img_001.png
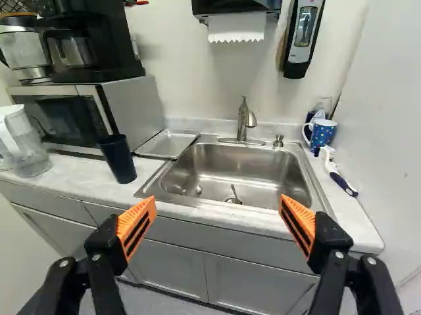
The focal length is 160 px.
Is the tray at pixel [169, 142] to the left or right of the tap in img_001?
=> left
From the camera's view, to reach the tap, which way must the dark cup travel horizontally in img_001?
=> right
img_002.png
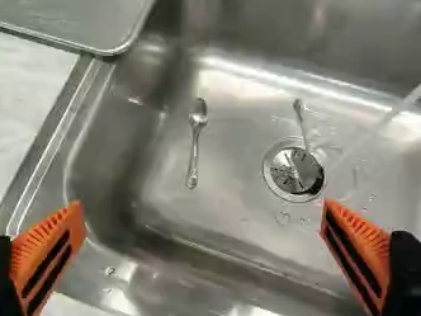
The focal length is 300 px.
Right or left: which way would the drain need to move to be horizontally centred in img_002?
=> left
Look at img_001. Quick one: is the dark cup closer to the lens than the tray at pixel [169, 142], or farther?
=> closer
